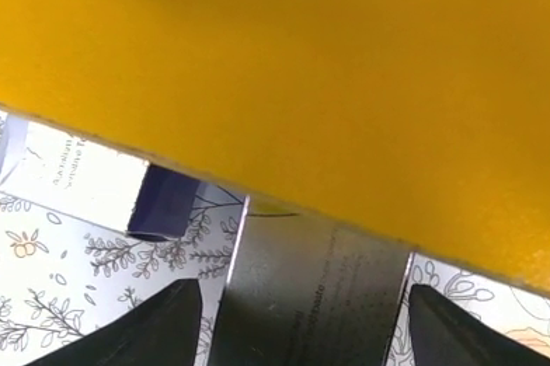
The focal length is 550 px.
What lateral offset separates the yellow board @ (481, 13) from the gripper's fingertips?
0.7 inches right
